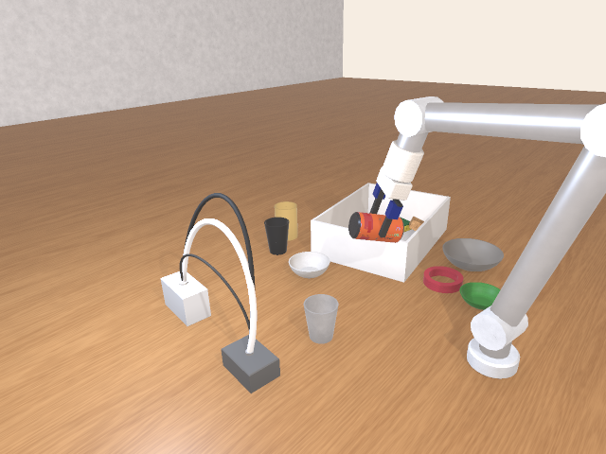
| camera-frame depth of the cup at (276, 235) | 1.30 m |
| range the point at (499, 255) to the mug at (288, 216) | 0.64 m |
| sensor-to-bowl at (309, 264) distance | 1.26 m |
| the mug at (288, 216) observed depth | 1.39 m |
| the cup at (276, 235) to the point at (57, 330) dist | 0.62 m |
